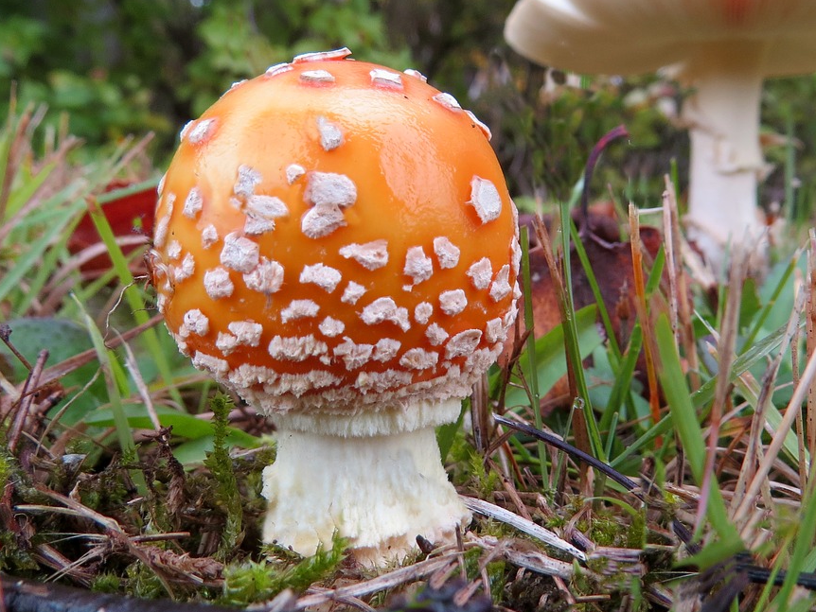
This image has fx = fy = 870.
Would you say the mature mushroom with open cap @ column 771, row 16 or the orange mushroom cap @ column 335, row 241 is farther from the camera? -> Between the mature mushroom with open cap @ column 771, row 16 and the orange mushroom cap @ column 335, row 241, the one lying at greater depth is the mature mushroom with open cap.
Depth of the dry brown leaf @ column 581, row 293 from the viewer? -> Relative to the camera, the dry brown leaf @ column 581, row 293 sits at a depth of 20.6 cm.
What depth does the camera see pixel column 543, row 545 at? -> Looking through the camera, pixel column 543, row 545 is about 14.0 cm away.
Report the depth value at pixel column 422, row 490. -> From the viewpoint of this photo, pixel column 422, row 490 is 15.4 cm away.
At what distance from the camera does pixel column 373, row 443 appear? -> In this image, the depth of pixel column 373, row 443 is roughly 15.5 cm.
